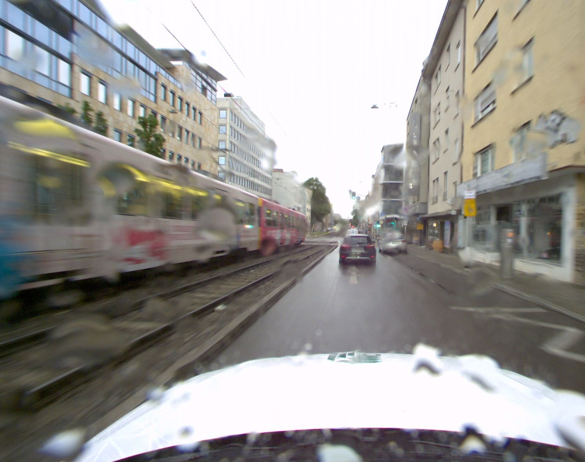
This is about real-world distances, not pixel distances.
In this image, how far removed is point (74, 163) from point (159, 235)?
10.7ft

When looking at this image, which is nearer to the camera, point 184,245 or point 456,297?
point 456,297

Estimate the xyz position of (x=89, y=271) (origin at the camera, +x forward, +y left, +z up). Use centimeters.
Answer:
(791, 422, -86)

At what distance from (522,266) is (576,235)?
121 inches

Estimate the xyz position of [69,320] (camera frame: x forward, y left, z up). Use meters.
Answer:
(6.39, 3.70, -1.51)

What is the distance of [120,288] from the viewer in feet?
29.5

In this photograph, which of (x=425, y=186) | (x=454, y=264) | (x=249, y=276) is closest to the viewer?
(x=249, y=276)

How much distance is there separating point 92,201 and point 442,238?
21.7 m

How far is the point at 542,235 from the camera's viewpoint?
11061 mm

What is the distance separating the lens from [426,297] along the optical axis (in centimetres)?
738

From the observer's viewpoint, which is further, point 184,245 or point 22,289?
point 184,245

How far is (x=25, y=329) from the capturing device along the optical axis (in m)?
5.83

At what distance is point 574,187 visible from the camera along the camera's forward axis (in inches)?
312

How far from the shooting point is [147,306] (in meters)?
7.42

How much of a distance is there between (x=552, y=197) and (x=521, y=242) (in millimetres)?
1941

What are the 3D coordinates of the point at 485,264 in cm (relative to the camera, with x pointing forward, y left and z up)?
(1291, -841, -147)

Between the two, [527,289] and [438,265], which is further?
[438,265]

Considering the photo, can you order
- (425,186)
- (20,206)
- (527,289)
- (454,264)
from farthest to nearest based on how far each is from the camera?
(425,186) > (454,264) > (527,289) > (20,206)

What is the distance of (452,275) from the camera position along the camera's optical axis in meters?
10.8

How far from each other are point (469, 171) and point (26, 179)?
1732 centimetres

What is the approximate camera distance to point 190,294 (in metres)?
8.72

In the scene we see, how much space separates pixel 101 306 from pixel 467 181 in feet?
54.9

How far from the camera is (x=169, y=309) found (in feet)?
23.4
